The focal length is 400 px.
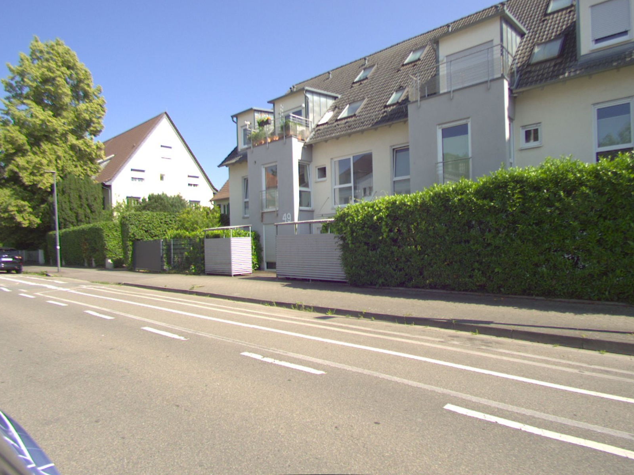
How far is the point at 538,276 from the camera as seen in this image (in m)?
8.52

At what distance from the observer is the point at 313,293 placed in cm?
1173

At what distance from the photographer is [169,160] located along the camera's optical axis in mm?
43569

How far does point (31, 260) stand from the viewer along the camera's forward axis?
1459 inches

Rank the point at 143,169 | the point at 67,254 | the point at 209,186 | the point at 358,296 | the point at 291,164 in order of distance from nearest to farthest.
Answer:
the point at 358,296
the point at 291,164
the point at 67,254
the point at 143,169
the point at 209,186

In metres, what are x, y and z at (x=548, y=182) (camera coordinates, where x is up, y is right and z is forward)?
(1.12, 4.82, 8.12)

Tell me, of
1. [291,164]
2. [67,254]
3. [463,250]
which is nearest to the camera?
[463,250]

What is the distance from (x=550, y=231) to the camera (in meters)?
8.02

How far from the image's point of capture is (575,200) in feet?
25.7

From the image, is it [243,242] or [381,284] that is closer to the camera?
[381,284]

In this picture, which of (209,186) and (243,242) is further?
(209,186)

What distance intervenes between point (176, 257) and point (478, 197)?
49.3 feet

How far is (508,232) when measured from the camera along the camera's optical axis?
865cm

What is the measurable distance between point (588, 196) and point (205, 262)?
47.1 ft

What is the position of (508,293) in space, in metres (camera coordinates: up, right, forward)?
(-1.24, 4.37, 8.90)

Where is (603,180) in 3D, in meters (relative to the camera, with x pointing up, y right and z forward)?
(1.07, 5.53, 7.48)

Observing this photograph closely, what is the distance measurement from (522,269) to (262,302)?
6512 millimetres

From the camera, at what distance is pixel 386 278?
1099cm

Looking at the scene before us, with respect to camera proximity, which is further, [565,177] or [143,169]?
[143,169]

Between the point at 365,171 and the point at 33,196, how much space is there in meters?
29.5

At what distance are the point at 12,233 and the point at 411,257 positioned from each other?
38.1 meters

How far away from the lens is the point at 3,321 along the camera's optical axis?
28.5ft

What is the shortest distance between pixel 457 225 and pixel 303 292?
501cm
